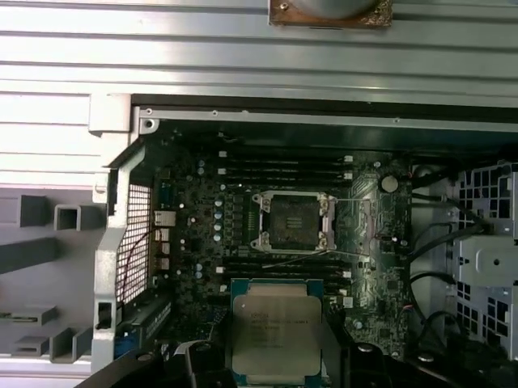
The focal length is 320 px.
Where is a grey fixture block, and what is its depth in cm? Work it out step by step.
Position in the image: (22, 210)
Edge pixels: (25, 195), (25, 226)
Size in pixels = 226 - 195 = 31 px
Real size ≈ 3.7 cm
Distance = focal length * real size / size in pixels = 320 * 3.7 / 31 = 38.2 cm
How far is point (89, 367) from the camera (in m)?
0.405
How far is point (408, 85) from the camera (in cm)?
41.3
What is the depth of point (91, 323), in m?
0.400
